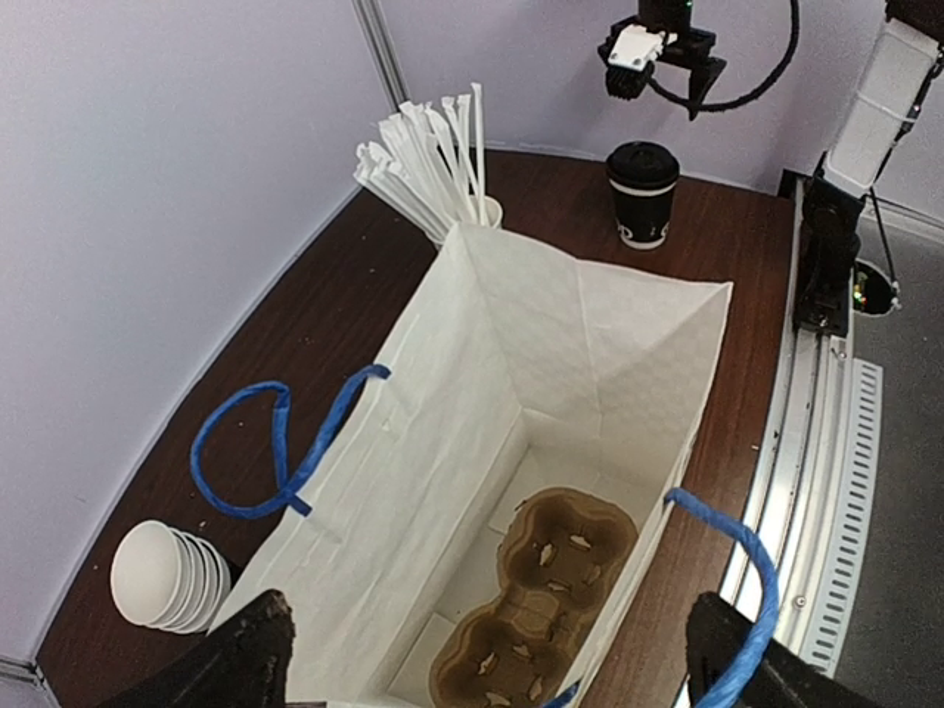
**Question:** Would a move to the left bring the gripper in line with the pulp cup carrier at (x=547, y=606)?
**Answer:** No

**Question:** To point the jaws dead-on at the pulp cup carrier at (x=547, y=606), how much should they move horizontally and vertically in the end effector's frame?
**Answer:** 4.5 centimeters to the right; 22.5 centimeters down

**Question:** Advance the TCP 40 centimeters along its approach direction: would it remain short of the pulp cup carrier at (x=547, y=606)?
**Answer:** No

